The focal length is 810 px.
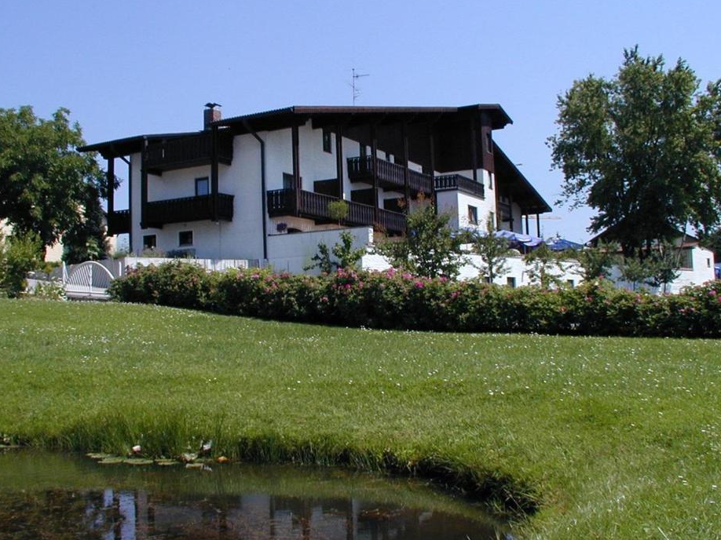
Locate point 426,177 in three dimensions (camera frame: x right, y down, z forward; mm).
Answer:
(3545, -4985, 43494)

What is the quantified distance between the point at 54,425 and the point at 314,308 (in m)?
12.3

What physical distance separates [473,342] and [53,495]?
10698 millimetres

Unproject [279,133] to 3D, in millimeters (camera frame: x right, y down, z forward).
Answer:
(-3554, -6020, 35625)

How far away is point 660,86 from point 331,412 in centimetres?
4125

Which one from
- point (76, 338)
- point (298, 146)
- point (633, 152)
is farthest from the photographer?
point (633, 152)

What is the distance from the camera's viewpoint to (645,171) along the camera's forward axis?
4641cm

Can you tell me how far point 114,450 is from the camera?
10.1 m

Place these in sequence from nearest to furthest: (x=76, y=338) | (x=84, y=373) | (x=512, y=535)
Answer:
(x=512, y=535) → (x=84, y=373) → (x=76, y=338)

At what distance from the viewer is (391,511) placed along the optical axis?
7.68 metres

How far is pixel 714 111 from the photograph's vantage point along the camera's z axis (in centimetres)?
4591

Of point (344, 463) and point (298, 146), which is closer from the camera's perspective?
point (344, 463)

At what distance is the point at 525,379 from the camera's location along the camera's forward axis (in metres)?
11.5

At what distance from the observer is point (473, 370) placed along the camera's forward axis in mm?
12649

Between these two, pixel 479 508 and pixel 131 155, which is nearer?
pixel 479 508

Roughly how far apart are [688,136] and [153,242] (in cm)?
2960

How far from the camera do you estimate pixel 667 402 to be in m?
9.60

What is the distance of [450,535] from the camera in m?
6.97

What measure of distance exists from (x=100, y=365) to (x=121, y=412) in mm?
3159

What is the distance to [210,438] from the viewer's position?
32.4ft

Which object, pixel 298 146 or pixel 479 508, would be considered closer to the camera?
pixel 479 508

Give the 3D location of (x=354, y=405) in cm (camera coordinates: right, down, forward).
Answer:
(-8, 178, 1058)

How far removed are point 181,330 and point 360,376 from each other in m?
8.47
